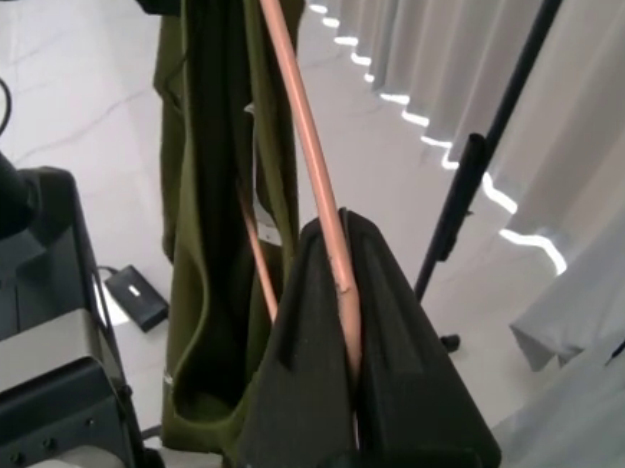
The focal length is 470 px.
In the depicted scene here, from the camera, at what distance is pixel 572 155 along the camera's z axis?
4.377 feet

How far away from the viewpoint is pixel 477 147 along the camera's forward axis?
0.728m

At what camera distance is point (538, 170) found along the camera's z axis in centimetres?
144.4

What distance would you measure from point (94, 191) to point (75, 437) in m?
1.472

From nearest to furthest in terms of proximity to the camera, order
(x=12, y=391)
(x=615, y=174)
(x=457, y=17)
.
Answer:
1. (x=12, y=391)
2. (x=615, y=174)
3. (x=457, y=17)

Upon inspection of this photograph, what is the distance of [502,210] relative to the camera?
1.656 meters

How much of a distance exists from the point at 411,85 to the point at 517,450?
1598mm

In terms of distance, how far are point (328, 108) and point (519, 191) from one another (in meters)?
0.855

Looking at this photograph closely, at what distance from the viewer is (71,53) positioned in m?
2.261

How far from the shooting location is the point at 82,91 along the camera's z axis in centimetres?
206.5

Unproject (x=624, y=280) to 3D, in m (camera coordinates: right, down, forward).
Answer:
(0.399, 0.060, 0.606)

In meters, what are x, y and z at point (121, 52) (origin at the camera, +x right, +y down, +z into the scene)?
(-0.944, -0.899, 2.273)

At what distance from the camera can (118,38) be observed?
2365 millimetres

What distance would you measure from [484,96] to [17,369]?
158.1cm

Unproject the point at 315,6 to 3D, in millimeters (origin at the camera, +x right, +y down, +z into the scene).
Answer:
(14, -1235, 2535)

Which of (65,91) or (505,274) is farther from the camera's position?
(65,91)

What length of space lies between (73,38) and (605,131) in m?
2.409

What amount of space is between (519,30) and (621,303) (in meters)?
1.086

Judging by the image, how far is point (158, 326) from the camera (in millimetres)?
1304

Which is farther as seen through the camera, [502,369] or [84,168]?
[84,168]

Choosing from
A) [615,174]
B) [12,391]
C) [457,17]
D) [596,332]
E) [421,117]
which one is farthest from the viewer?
[421,117]

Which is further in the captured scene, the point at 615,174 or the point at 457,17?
the point at 457,17

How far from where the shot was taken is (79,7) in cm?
257.4
